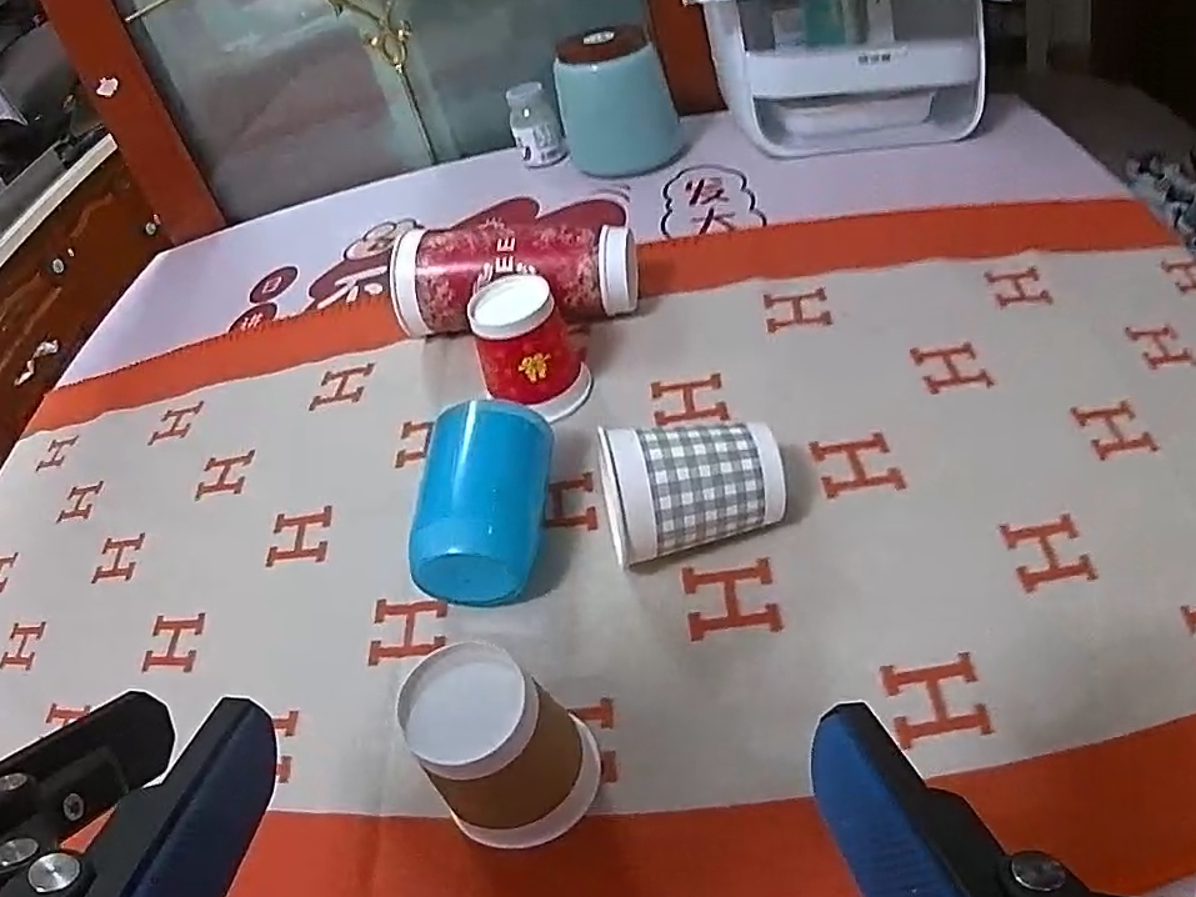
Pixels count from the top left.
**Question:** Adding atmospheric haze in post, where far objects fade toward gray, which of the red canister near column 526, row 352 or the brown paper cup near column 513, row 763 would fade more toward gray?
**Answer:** the red canister

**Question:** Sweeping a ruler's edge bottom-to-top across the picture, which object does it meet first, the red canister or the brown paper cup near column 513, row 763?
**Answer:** the brown paper cup

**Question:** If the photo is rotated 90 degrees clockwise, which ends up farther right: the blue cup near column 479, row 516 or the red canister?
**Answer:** the red canister

